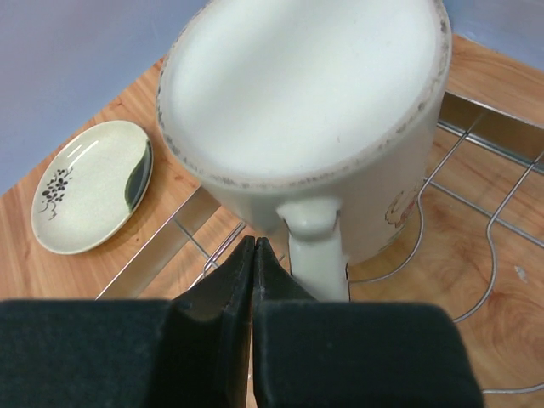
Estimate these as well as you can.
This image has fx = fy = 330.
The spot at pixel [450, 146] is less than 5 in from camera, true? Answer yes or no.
No

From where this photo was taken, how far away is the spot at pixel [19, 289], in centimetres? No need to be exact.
Around 33 cm.

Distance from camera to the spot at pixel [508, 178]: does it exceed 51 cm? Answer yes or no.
No

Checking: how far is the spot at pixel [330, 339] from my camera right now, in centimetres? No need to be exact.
About 3 cm from the camera.

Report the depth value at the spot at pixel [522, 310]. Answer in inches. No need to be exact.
About 7 in.

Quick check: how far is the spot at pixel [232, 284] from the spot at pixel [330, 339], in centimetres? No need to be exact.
About 6 cm.

